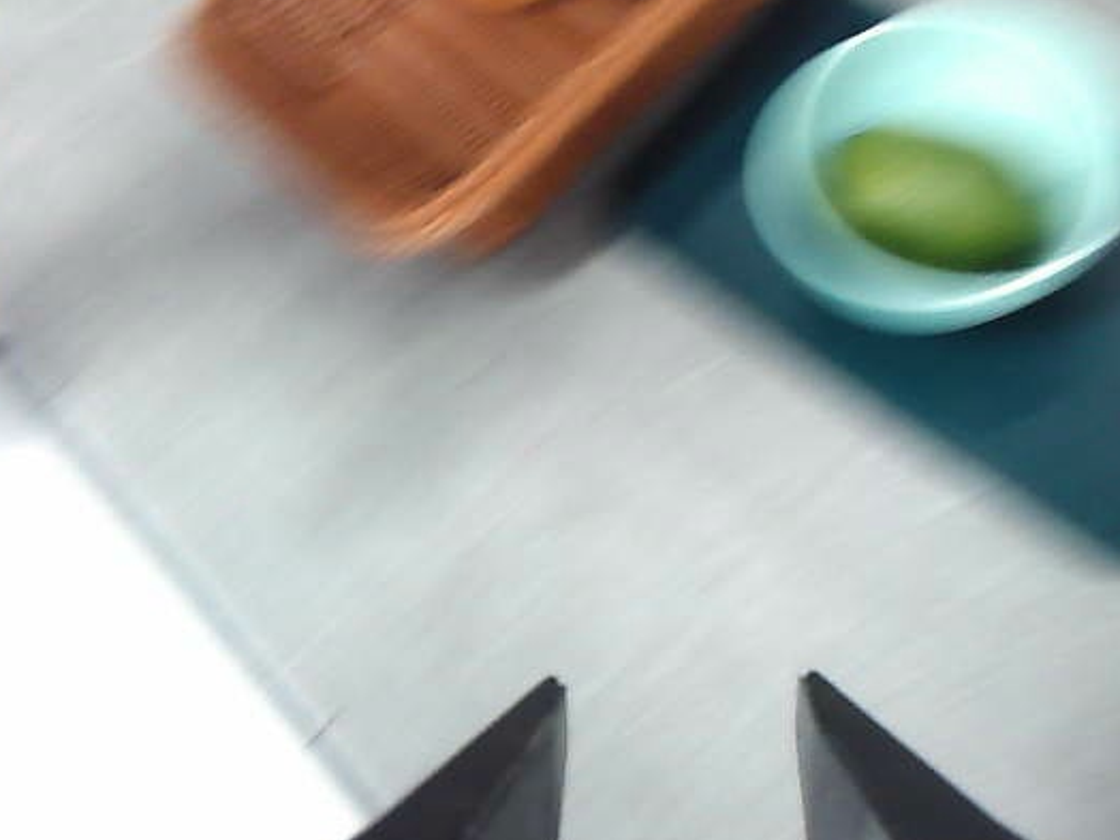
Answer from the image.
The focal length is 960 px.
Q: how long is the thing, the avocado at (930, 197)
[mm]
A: About 86 mm.
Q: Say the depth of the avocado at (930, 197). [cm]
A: About 33.3 cm.
